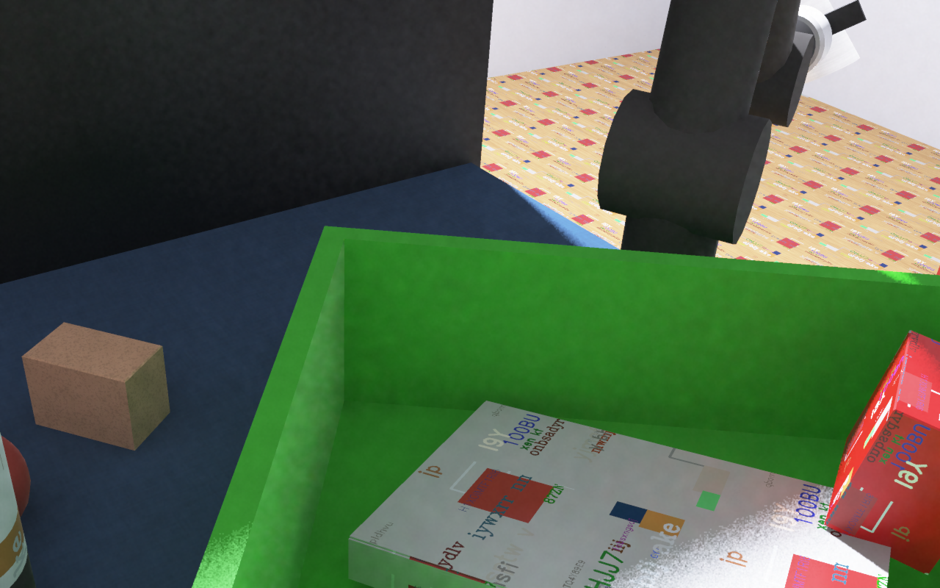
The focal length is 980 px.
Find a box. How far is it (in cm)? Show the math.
Location: (896, 461)
Endpoints: (881, 544), (934, 340)
Apparent size = √((934 − 881)² + (544 − 340)²) = 211 px
Real size ≈ 10.5 cm
Depth = focal length × real size / apparent size = 980 × 10.5 / 211 = 48.8 cm
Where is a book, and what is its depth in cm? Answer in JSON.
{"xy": [600, 517], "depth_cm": 48.7}
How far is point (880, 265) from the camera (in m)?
2.85
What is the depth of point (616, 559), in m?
0.46
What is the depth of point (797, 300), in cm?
57.5
